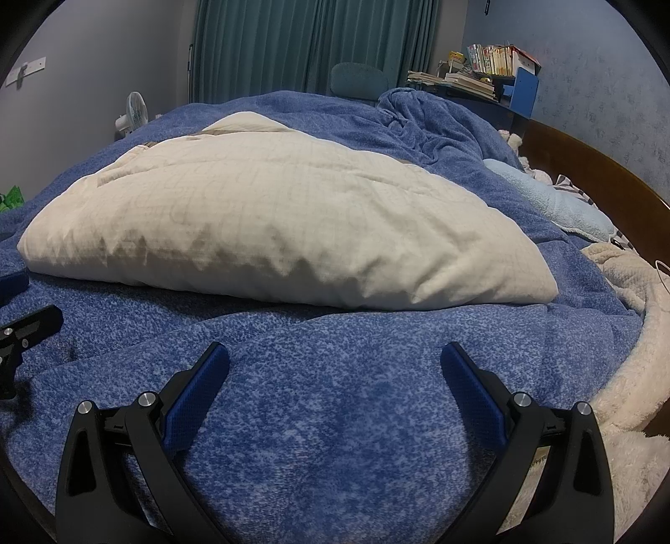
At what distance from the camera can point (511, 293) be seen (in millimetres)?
157

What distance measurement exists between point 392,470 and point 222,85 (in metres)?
2.822

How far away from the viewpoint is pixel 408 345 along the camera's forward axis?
0.115m

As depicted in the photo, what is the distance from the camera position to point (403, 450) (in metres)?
0.071

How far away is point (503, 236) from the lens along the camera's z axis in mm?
172

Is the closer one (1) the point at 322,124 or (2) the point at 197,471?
(2) the point at 197,471

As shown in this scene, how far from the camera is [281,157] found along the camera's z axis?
0.199 metres

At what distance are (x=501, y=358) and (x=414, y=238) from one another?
3.64 inches

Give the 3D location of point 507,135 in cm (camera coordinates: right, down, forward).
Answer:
(88.1, -71.5, 96.5)

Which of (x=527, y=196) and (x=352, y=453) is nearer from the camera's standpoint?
(x=352, y=453)

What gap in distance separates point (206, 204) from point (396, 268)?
124 mm

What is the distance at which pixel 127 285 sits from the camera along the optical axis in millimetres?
157

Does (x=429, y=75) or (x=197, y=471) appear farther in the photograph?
(x=429, y=75)

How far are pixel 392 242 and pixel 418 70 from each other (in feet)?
8.351

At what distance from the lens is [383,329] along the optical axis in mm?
130

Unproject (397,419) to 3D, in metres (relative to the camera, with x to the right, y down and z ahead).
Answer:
(0.022, 0.052, 0.080)

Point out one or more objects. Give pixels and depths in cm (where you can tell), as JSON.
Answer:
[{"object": "light blue pillow", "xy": [545, 193], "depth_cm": 51.6}, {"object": "cream fluffy blanket", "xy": [650, 355]}, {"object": "wooden headboard", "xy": [595, 168]}]

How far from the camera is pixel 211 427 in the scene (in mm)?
77
